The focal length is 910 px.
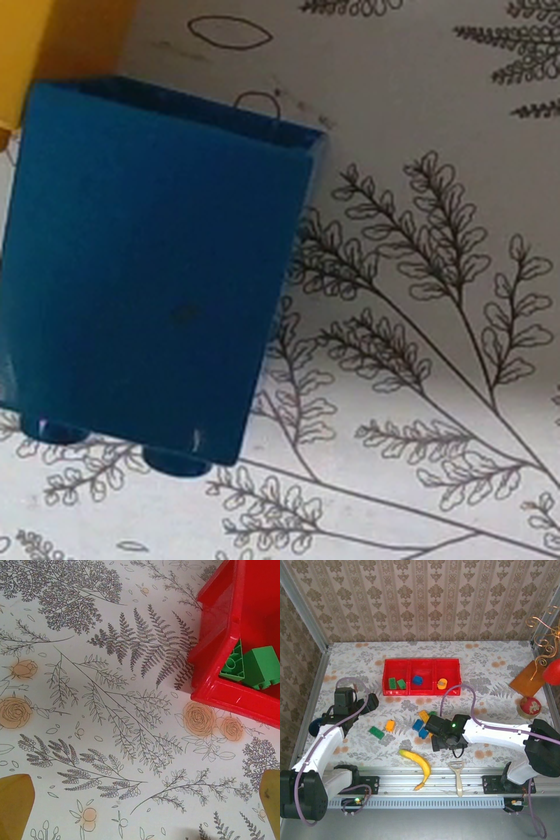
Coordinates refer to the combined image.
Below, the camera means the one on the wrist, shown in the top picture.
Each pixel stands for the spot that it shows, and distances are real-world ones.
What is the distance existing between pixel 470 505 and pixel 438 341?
2.7 centimetres

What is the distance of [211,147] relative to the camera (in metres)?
0.10

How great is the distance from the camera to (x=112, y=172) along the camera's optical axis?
0.10 meters

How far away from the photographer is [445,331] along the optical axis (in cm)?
13.3

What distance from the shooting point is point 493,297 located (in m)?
0.13

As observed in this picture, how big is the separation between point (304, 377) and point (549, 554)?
48mm

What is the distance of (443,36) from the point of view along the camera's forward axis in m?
0.12

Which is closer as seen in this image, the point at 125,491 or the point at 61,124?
the point at 61,124

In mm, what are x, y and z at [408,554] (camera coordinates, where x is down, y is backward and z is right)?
(44, -141, 20)

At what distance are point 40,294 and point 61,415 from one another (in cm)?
1.5

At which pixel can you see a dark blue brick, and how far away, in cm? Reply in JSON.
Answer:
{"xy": [151, 274], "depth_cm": 10.2}

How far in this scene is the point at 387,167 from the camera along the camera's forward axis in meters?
0.13

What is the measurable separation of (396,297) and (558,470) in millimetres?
37

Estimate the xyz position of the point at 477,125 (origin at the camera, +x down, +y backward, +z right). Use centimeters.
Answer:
(-2.2, -12.5, 2.8)

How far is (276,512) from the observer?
142 mm

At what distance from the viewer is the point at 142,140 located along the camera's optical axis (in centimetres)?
9.8
